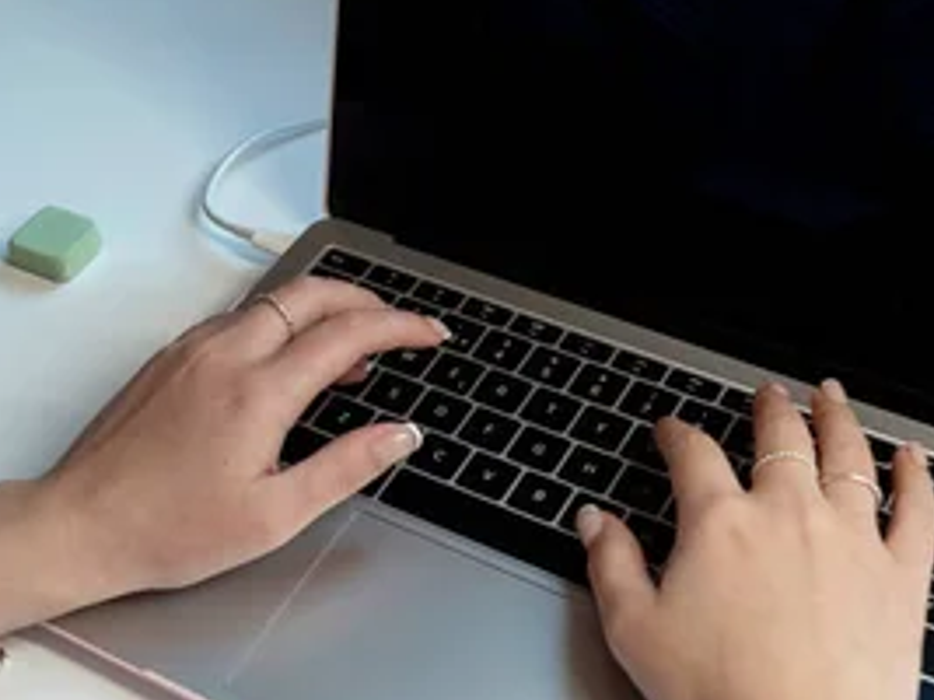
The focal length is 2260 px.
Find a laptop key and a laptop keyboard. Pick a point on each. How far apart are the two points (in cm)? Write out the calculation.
Laptop key: at (487, 523), depth ~ 74.4 cm
Laptop keyboard: at (599, 453), depth ~ 76.4 cm
Offset across the image ~ 4.6 cm
Depth offset = 76.4 - 74.4 = 2.0 cm
Distance = sqrt(offset across the image**2 + depth offset**2) = sqrt(4.6**2 + 2.0**2) = 5.0 cm
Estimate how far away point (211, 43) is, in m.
1.028
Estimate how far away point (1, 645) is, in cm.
72.9
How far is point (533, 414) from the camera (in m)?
0.780
